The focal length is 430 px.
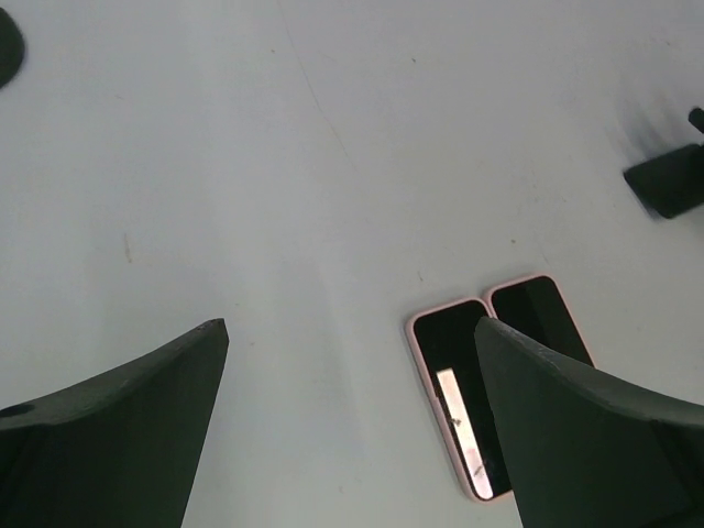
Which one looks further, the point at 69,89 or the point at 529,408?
the point at 69,89

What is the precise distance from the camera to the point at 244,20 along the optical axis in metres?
0.437

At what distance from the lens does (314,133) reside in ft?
1.332

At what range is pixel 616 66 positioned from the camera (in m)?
0.529

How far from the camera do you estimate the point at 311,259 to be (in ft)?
1.188

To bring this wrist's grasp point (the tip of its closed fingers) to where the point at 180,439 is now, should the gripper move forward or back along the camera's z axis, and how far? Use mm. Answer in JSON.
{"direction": "back", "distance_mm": 38}

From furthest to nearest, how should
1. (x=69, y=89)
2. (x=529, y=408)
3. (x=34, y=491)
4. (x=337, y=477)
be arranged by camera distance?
(x=69, y=89) → (x=337, y=477) → (x=529, y=408) → (x=34, y=491)

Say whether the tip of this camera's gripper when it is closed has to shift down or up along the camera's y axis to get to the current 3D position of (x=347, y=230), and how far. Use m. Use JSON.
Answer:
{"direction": "up", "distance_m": 0.050}

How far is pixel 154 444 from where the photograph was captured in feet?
0.319

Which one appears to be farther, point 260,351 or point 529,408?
point 260,351

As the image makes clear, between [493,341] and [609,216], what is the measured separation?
1.286 feet

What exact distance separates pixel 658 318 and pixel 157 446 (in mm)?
461

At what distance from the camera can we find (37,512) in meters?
0.066

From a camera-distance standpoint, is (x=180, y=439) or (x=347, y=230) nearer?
(x=180, y=439)

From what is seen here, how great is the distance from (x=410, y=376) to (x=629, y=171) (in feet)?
1.127

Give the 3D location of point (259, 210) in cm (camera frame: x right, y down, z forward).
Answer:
(-8.3, -4.9, 36.8)

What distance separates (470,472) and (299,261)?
21.1 cm

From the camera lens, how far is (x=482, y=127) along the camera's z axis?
45.1cm

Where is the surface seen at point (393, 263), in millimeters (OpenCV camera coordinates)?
(33, -4, 376)

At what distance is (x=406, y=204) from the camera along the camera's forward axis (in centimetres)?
39.9

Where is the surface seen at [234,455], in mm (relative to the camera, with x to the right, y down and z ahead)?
(-85, 132, 300)

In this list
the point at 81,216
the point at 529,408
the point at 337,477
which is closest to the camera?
the point at 529,408

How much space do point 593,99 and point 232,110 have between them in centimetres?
41.0

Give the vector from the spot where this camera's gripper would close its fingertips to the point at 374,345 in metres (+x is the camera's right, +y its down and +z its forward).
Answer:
(0.017, 0.045, 0.197)

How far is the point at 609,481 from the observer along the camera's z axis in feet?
0.233

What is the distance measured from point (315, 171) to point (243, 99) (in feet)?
0.325

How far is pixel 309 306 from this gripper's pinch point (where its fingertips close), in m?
0.202
